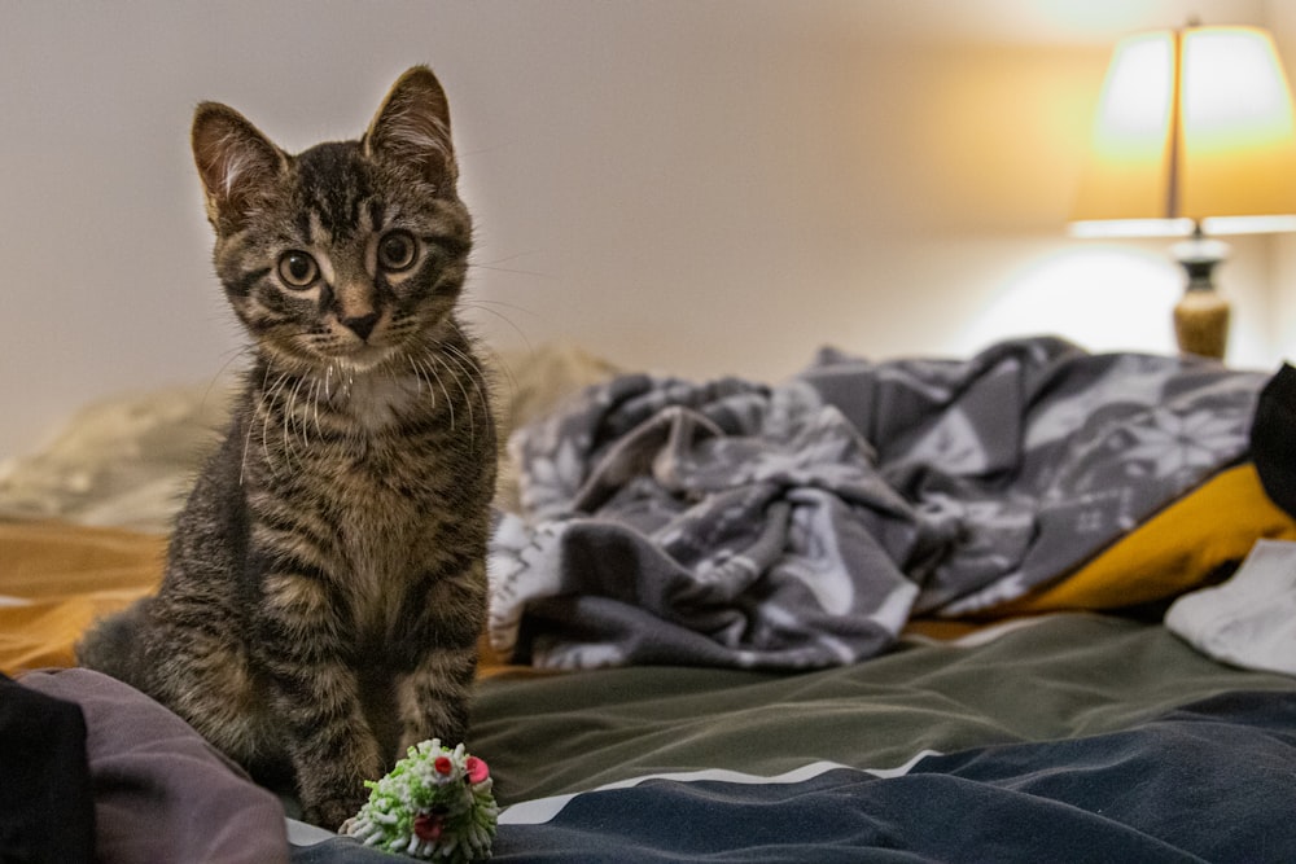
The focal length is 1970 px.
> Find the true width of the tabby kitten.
9.7 cm
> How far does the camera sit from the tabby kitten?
67.6 cm
